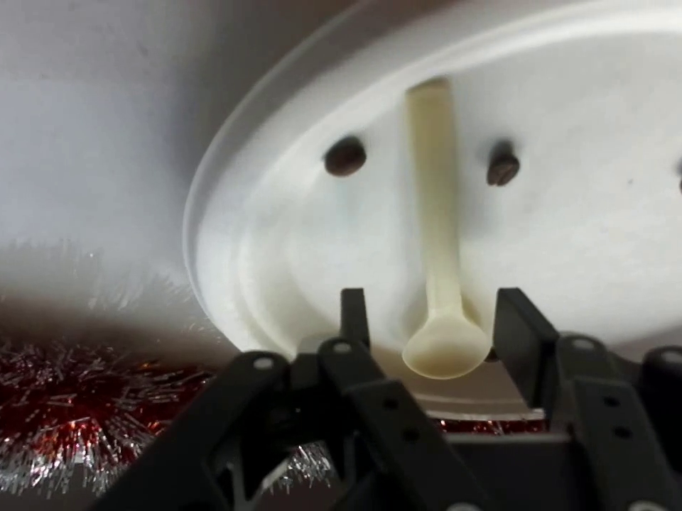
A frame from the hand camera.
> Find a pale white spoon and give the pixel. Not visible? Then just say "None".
[435, 177]
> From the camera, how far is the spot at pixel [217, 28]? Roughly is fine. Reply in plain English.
0.11 metres, roughly.
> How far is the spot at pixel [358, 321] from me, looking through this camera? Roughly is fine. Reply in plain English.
Roughly 0.14 metres.
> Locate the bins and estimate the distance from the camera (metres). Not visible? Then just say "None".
None
